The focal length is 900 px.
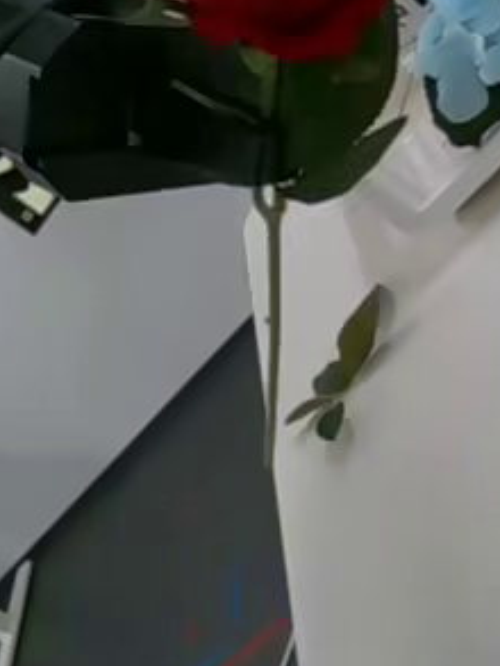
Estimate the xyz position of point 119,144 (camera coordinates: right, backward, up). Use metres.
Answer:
(-0.048, -0.341, 0.071)

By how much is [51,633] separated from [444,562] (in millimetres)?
2550

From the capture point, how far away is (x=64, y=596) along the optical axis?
2.882 m

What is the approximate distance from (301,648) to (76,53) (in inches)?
15.57

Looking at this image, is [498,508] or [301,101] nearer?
[301,101]

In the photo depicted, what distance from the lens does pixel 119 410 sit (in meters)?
3.032

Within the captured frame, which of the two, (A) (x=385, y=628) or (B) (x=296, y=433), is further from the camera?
(B) (x=296, y=433)

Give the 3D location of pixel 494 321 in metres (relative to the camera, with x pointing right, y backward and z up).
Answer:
(0.161, -0.579, 0.007)

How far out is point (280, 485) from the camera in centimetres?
69.0

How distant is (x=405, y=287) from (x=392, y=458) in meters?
0.165

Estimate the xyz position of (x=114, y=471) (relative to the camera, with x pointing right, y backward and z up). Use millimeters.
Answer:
(-458, -3124, -476)

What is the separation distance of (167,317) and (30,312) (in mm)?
410

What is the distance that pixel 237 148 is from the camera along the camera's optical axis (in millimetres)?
327

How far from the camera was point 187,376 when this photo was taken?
2990 millimetres

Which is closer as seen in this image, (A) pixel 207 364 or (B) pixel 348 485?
(B) pixel 348 485

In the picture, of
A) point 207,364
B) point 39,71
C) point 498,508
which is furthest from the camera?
point 207,364

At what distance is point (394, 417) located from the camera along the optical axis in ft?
2.016

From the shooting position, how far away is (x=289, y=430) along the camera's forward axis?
2.376ft

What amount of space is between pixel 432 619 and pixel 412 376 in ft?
0.627

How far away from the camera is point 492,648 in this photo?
434 mm

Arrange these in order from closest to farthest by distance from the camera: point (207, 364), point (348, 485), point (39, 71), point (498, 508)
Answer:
1. point (39, 71)
2. point (498, 508)
3. point (348, 485)
4. point (207, 364)

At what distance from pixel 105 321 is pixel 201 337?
30.5cm

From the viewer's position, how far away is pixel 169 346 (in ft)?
9.571
